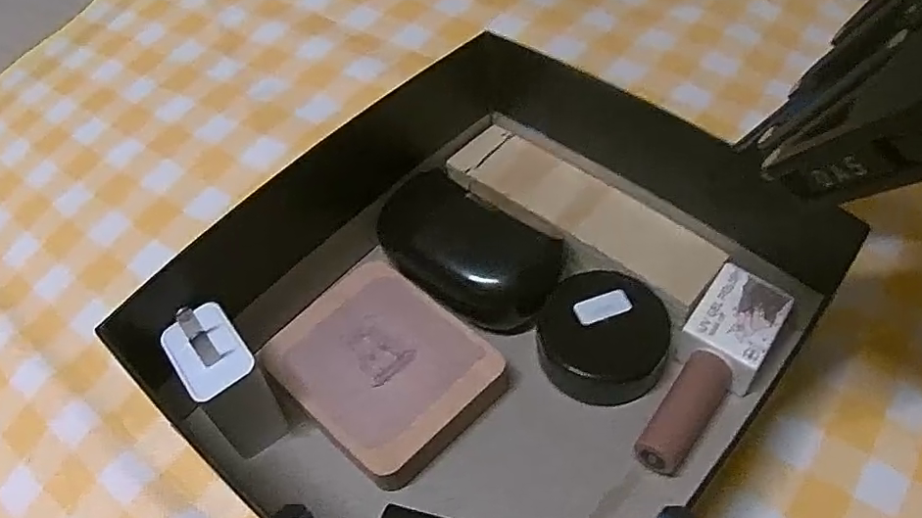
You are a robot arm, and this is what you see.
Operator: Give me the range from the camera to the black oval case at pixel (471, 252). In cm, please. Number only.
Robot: 27.3
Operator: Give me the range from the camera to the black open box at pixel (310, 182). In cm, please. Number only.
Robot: 26.0
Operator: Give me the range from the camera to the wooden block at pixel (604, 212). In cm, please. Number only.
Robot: 29.3
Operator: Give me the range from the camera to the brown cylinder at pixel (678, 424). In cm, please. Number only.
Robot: 24.3
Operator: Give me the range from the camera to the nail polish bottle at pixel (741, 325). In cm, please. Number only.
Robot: 25.7
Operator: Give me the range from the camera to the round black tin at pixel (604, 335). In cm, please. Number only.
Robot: 26.2
